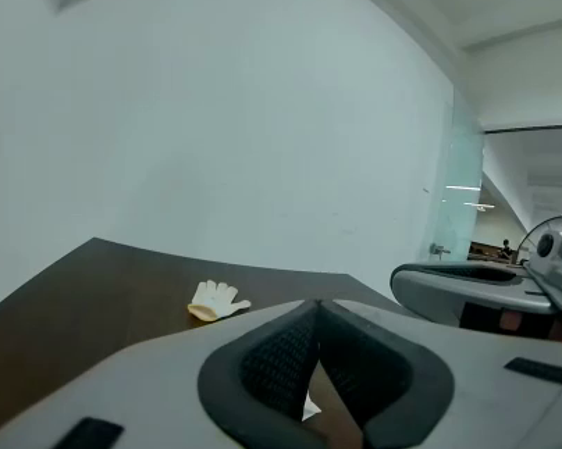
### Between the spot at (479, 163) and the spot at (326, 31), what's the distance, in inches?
85.3 in.

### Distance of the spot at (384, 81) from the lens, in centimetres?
108.9 cm.

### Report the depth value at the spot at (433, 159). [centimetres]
138.3 cm.

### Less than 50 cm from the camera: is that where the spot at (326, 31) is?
No.

